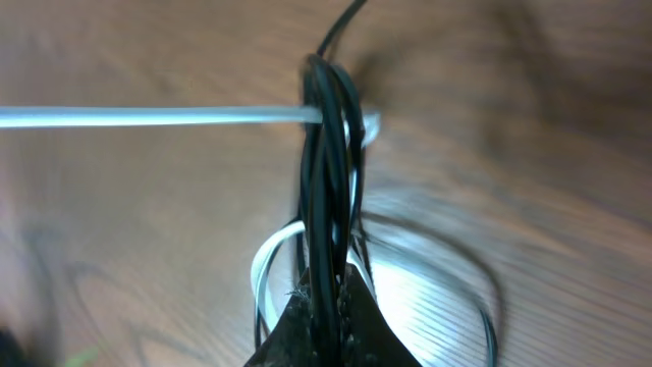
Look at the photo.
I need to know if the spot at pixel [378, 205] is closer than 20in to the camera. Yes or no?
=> Yes.
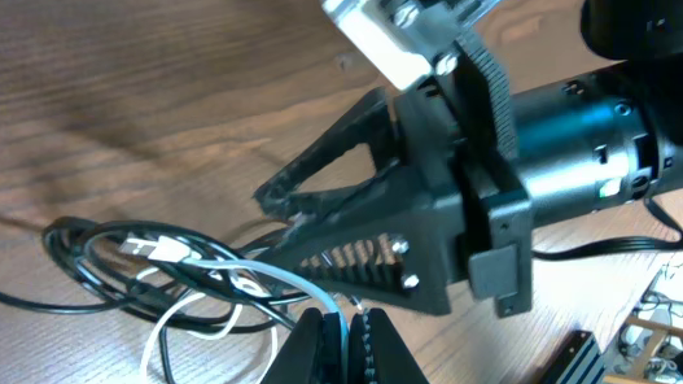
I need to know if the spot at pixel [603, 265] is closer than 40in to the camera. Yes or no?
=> Yes.
